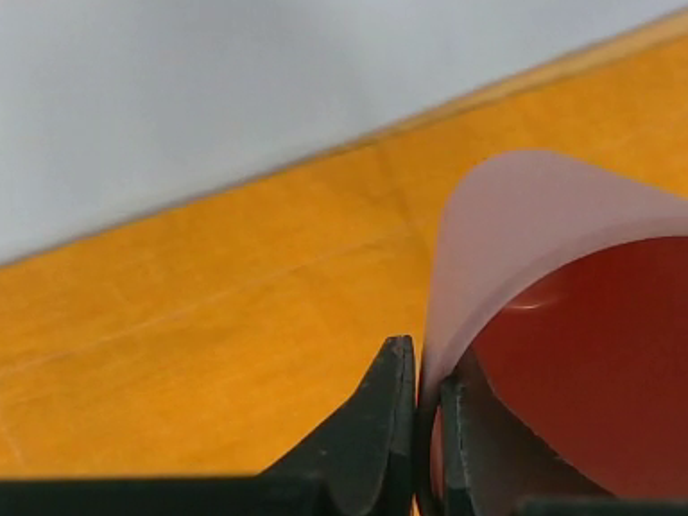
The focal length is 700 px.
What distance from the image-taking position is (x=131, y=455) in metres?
0.362

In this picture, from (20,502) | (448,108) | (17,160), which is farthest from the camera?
(448,108)

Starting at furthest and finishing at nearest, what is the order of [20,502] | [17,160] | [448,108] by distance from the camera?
[448,108], [17,160], [20,502]

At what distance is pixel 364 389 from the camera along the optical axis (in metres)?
0.112

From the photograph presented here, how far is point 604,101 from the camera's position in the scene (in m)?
0.384

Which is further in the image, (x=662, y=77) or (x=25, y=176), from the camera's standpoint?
(x=662, y=77)

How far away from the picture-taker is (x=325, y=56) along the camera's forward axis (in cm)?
35.8

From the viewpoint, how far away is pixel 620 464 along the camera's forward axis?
6.54 inches

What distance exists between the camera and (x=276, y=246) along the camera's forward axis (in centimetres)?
36.3

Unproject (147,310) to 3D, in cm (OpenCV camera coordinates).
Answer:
(-9.5, 2.6, 35.6)

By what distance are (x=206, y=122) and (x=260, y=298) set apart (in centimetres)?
9.1

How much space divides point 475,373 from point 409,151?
0.263m

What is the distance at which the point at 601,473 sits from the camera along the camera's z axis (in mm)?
166

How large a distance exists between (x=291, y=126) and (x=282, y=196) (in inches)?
1.40

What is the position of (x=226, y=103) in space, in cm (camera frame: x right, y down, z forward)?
(-5.7, -7.6, 35.4)

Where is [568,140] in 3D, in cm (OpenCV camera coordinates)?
(12.7, -6.6, 38.3)

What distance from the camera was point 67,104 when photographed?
34.2cm

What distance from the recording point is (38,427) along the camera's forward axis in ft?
1.162

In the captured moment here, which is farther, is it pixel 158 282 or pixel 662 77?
pixel 662 77

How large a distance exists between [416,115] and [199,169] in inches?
4.50

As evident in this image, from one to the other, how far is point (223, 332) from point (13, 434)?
0.109 metres

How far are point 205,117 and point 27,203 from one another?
0.091 m

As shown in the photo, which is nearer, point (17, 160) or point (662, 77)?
point (17, 160)
